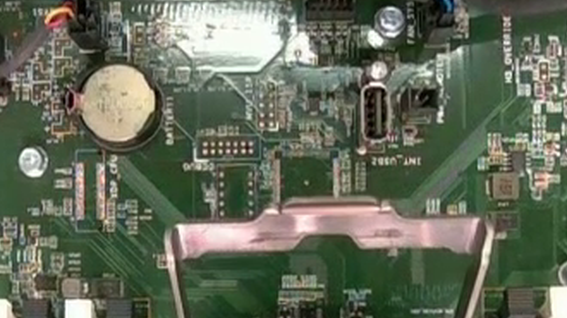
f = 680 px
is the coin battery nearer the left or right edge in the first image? left
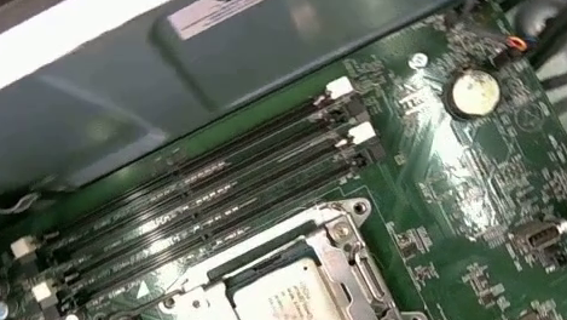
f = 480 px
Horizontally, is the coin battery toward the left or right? right
